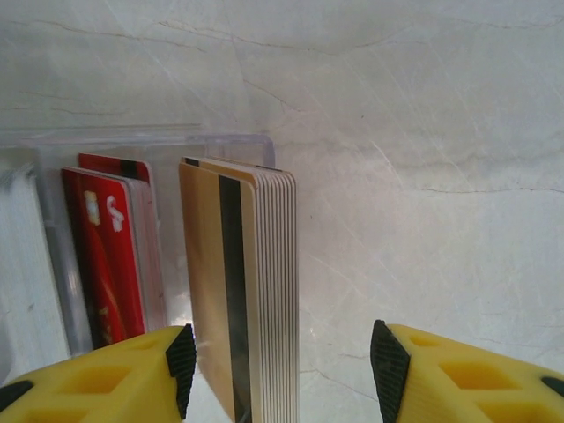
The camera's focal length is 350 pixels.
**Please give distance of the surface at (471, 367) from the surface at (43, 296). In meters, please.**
~0.114m

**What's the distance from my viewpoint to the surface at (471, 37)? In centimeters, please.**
~15.2cm

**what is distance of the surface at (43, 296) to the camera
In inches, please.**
~4.0in

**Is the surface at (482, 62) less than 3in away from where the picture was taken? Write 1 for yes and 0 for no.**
0

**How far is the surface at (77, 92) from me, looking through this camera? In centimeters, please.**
~14.0cm

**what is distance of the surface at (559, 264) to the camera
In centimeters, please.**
~18.9cm

